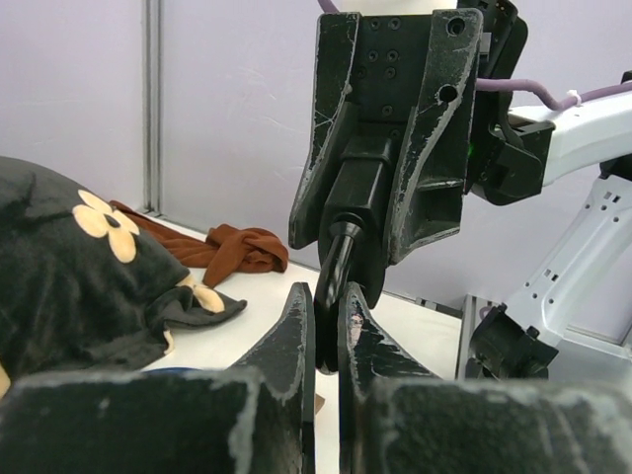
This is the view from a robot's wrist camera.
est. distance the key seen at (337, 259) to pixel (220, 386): 10.4 centimetres
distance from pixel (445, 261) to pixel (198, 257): 45.9 centimetres
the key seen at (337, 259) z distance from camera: 13.8 centimetres
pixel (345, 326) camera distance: 10.2 centimetres
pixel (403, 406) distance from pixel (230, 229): 77.2 centimetres
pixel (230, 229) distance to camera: 78.8 centimetres
